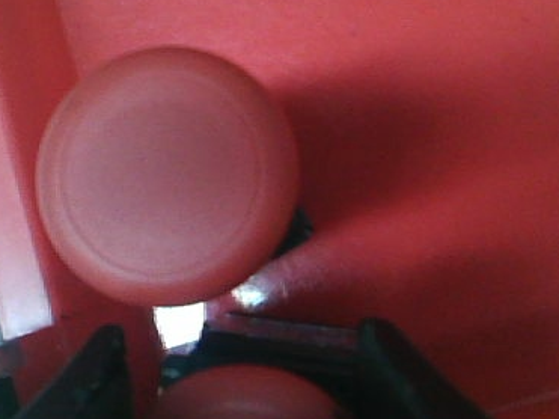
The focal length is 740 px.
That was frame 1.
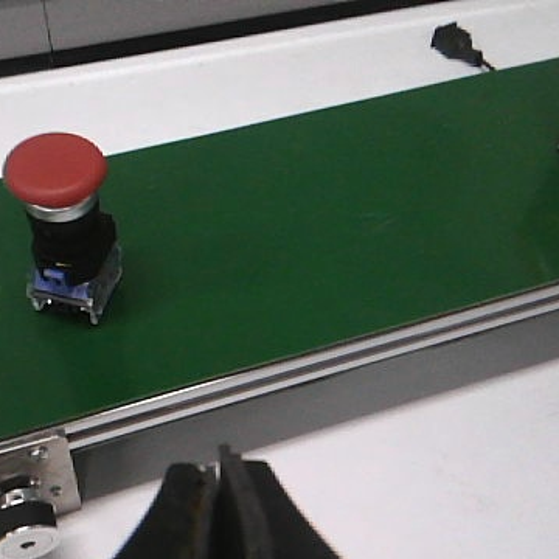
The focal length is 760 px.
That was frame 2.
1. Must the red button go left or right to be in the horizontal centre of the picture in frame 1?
right
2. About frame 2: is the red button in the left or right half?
left
